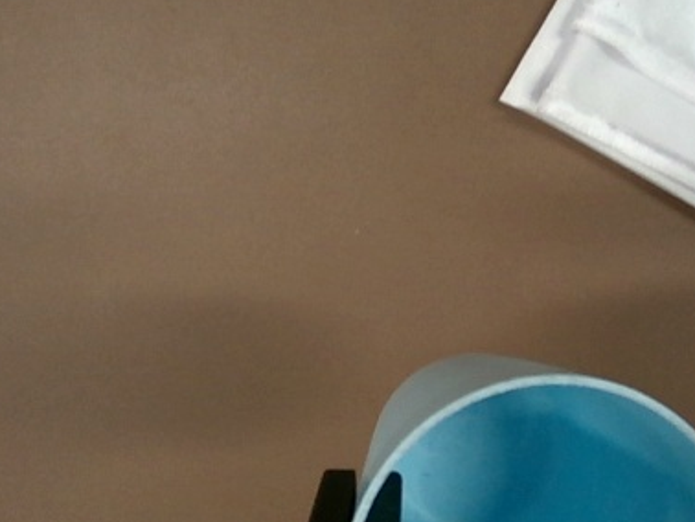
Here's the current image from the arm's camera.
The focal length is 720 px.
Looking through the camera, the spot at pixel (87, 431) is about 37.2 cm away.
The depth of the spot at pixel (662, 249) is 32.3 cm.
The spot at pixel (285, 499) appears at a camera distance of 36.5 cm.
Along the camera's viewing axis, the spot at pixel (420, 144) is 33.0 cm out.
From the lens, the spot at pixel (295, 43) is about 33.0 cm away.
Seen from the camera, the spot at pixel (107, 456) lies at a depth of 37.3 cm.
